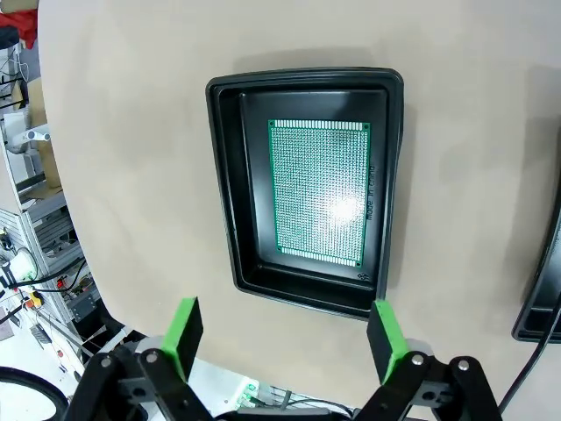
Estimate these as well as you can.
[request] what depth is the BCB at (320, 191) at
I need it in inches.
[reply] ~9.6 in.
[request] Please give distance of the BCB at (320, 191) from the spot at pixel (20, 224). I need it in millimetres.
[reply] ~1398 mm.
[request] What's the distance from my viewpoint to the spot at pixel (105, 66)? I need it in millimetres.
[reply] ~283 mm.
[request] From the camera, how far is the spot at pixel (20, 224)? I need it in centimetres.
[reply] ~102.2 cm.
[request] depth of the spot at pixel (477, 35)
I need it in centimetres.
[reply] ~15.1 cm.
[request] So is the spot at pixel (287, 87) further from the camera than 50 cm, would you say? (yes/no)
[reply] No.
